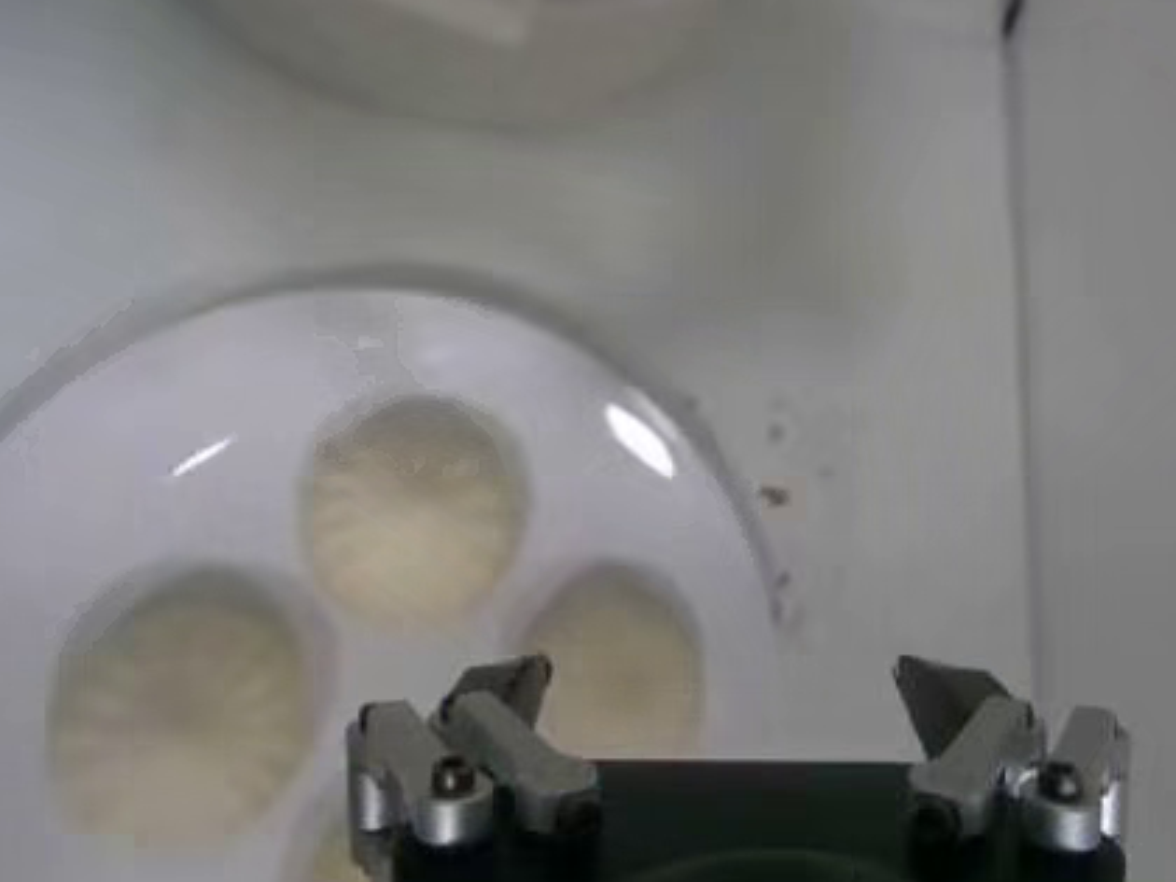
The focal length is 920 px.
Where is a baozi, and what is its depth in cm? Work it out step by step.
Pixel: (415, 502)
Edge pixels: (301, 509), (525, 509)
Apparent size = 525 − 301 = 224 px
True size ≈ 8.6 cm
Depth = focal length × true size / apparent size = 920 × 8.6 / 224 = 35.3 cm
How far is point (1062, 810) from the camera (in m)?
0.14
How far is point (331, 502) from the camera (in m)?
0.35
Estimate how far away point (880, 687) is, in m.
0.43
